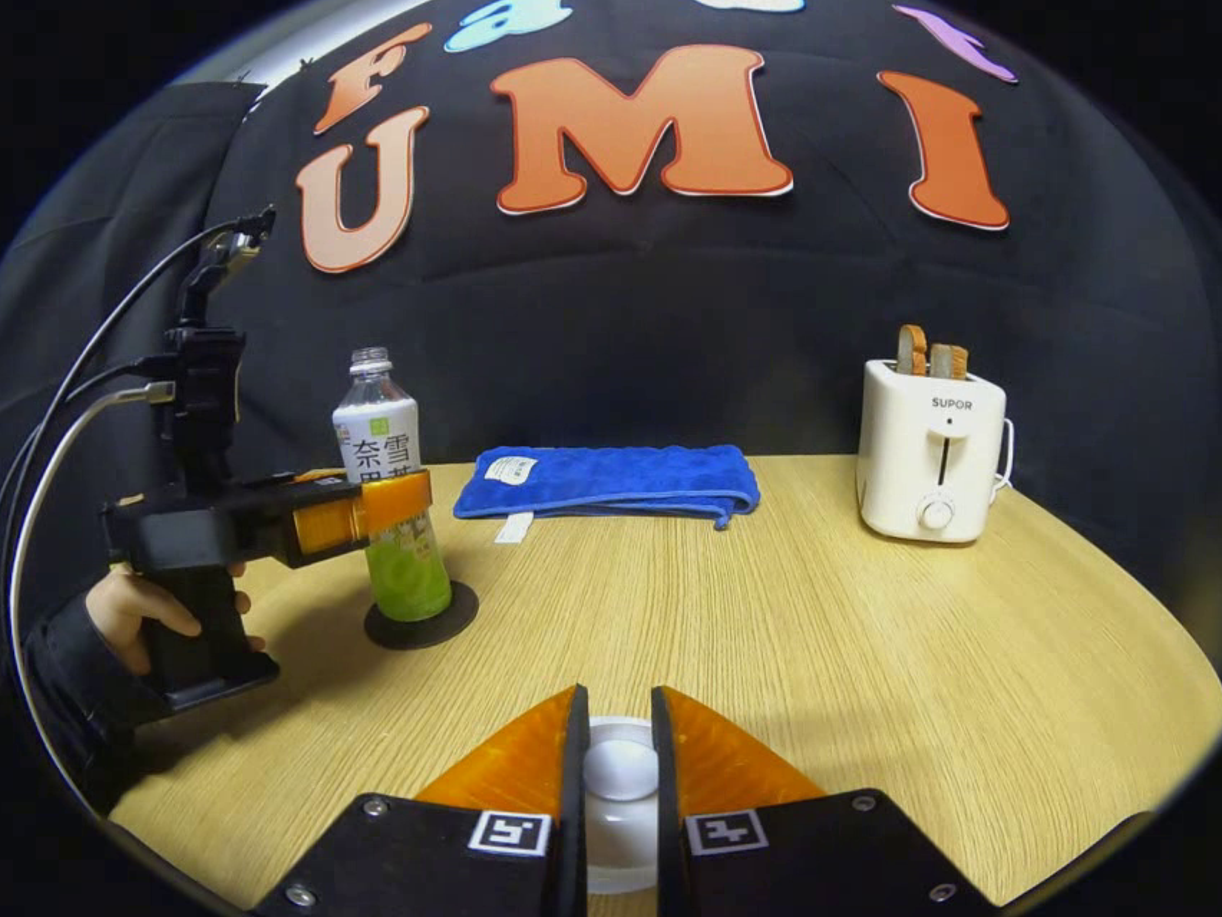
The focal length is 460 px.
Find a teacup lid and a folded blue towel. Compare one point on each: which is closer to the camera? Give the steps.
Teacup lid: at (623, 771), depth ≈ 10.5 cm
Folded blue towel: at (610, 481), depth ≈ 52.2 cm
Comparison: 10.5 < 52.2
Closer: teacup lid
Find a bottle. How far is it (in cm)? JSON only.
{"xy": [380, 435], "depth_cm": 24.2}
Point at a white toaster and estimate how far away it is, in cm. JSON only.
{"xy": [932, 445], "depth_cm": 32.0}
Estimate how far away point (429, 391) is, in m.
0.662
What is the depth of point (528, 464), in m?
0.602
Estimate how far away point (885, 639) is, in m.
0.250
